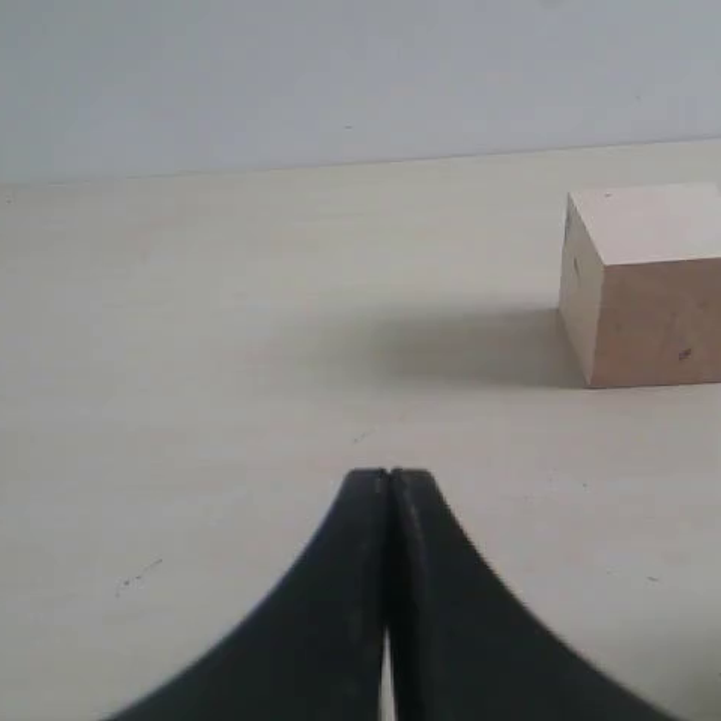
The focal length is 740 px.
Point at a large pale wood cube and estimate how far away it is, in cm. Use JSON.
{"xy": [663, 263], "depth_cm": 35.2}
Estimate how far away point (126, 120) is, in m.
0.64
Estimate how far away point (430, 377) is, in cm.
41.6
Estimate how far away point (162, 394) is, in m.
0.42
